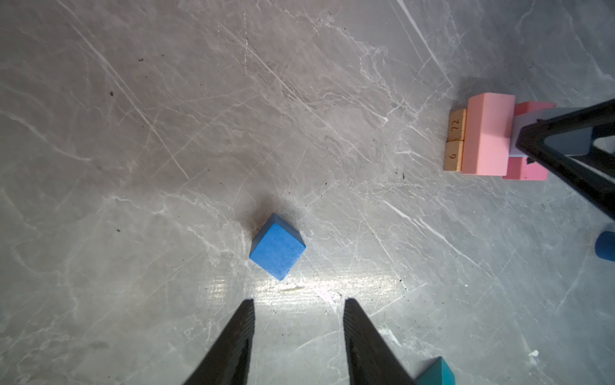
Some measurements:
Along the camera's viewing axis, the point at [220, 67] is 16.3 cm out.
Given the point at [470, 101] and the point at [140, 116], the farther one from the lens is the point at [470, 101].
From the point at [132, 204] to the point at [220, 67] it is 11.7 cm.
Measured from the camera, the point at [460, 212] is 20.8 cm away.
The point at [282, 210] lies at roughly 18.0 cm from the camera.
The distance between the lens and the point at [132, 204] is 16.2 cm.
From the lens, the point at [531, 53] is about 20.4 cm away.
